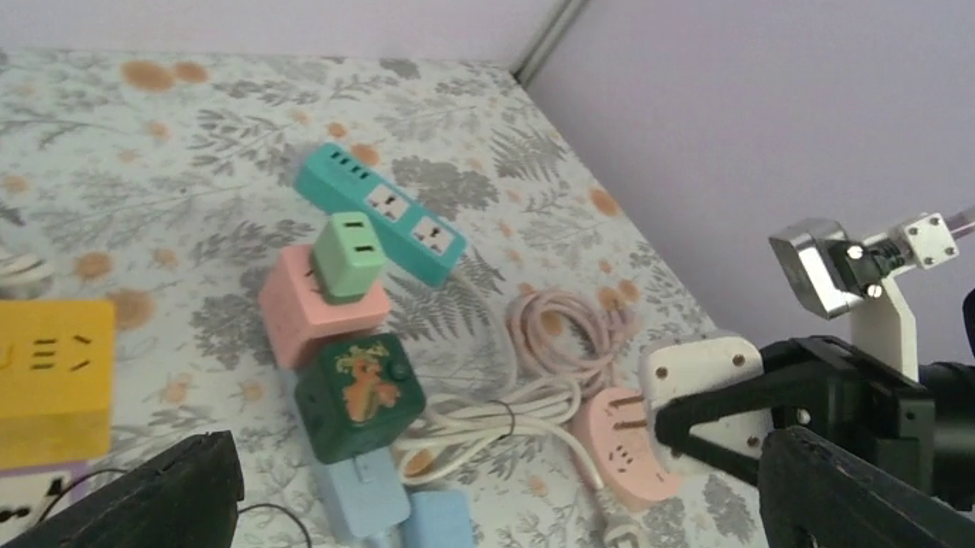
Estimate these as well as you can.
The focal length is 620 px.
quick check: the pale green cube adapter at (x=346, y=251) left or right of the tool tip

left

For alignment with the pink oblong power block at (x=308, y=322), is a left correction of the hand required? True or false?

true

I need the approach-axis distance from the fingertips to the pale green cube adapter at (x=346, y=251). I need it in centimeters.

24.7 cm

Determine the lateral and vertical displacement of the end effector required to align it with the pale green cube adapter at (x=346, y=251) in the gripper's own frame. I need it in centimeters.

left: 8.5 cm, then down: 8.3 cm

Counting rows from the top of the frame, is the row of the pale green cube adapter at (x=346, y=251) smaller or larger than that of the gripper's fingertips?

smaller

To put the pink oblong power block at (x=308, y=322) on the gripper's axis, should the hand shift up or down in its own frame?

down

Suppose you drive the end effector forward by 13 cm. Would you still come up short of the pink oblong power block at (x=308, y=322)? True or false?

true

